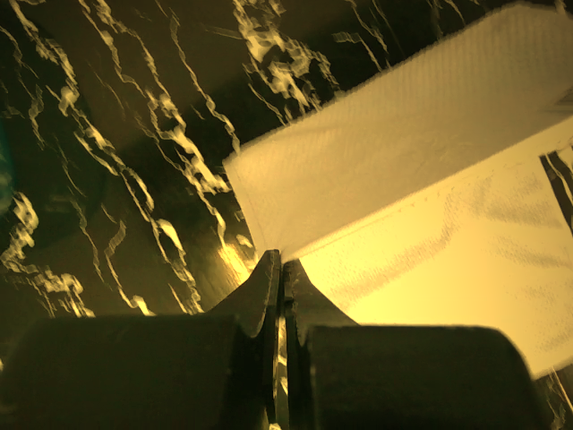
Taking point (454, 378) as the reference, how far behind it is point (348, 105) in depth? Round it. 25 cm.
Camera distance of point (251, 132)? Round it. 29 cm.
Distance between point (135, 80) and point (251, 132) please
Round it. 10 cm.
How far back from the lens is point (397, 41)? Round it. 28 cm.
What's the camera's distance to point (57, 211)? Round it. 30 cm.
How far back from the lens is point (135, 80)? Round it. 28 cm.
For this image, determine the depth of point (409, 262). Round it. 30 cm.
